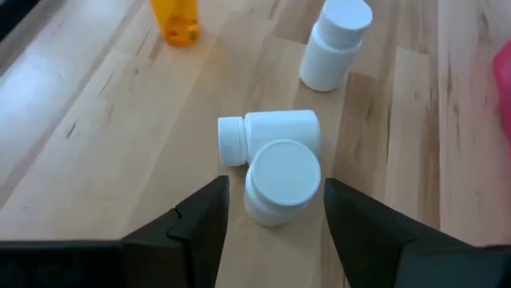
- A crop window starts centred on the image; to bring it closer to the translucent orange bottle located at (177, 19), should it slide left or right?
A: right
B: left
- B: left
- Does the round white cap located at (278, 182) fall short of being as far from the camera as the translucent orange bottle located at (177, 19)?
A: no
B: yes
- B: yes
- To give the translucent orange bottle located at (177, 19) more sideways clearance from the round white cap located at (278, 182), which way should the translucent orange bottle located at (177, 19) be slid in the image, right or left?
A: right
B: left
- B: left
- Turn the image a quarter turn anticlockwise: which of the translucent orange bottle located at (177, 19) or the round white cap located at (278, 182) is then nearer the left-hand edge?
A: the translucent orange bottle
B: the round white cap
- A: the translucent orange bottle
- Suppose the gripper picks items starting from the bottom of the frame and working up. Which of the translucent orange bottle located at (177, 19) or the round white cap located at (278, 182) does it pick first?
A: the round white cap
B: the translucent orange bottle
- A: the round white cap
